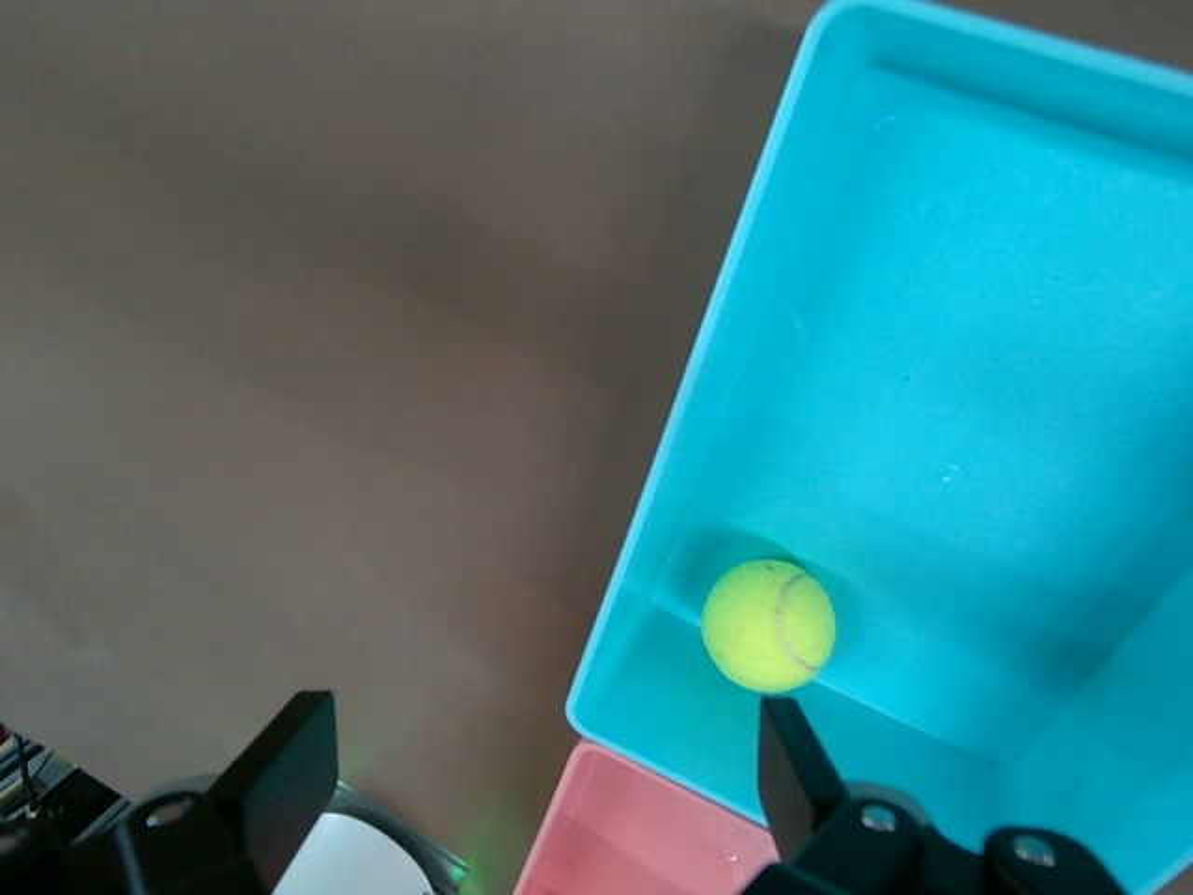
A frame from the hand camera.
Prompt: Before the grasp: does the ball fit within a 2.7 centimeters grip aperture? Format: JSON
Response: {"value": false}

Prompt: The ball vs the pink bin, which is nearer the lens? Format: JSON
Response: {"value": "ball"}

